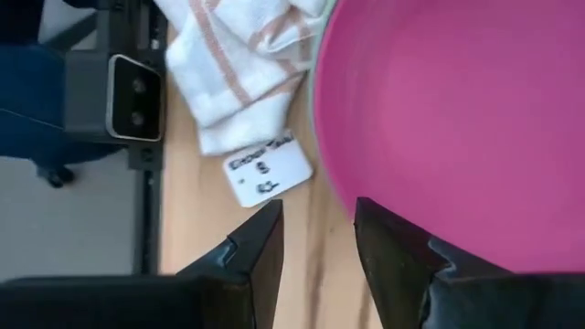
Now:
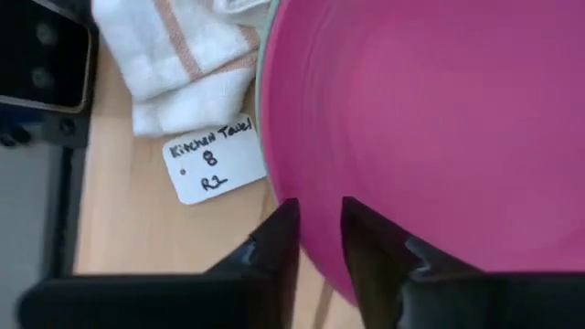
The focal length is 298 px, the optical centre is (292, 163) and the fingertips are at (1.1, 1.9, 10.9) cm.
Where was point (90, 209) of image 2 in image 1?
[169, 220]
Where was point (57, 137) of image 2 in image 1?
[140, 164]
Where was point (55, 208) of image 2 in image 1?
[140, 221]
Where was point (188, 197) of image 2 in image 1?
[247, 202]
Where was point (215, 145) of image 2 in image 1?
[266, 157]
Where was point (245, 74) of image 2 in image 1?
[286, 97]
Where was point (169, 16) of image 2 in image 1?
[223, 60]
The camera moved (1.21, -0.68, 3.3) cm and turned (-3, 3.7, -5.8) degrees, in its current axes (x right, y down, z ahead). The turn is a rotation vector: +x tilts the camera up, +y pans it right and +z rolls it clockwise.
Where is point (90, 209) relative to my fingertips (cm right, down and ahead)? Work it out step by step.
Same point in image 1: (169, 220)
Lens distortion: small
Without the rotation = (169, 220) rotated by (3, -3.7, 5.8) degrees = (142, 192)
Shift in x = 142 - 90 = 52 px
Pixels from centre = 142 - 292 = -150 px
Depth = (focal length * move right - pixels from centre * move ahead) / shift = (298 * 1.21 - (-150) * 3.3) / 52 = (360.58 - (-495)) / 52 = 855.58 / 52 = 16.5 cm
Right of the camera = (x - centre x) * depth / focal length = (90 - 292) * 16.5 / 298 = -11.2 cm
Down from the camera = (y - centre y) * depth / focal length = (209 - 163) * 16.5 / 298 = 2.5 cm
From the fingertips = (right, down, depth) - fingertips = (-11.2, 2.5, 16.5) - (1.1, 1.9, 10.9) = (-12.3, 0.6, 5.6) cm
Between the fingers? no
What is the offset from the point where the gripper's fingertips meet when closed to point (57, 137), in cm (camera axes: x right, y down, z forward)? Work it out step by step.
Same point in image 1: (140, 164)
Lens distortion: small
Without the rotation = (140, 164) rotated by (3, -3.7, 5.8) degrees = (116, 131)
Shift in x = 116 - 57 = 59 px
Pixels from centre = 116 - 292 = -176 px
Depth = (focal length * move right - pixels from centre * move ahead) / shift = (298 * 1.21 - (-176) * 3.3) / 59 = (360.58 - (-580.8)) / 59 = 941.38 / 59 = 16.0 cm
Right of the camera: about -12.8 cm
Down from the camera: about -1.4 cm
From the fingertips = (right, down, depth) - fingertips = (-12.8, -1.4, 16.0) - (1.1, 1.9, 10.9) = (-13.9, -3.3, 5.1) cm
Between the fingers? no
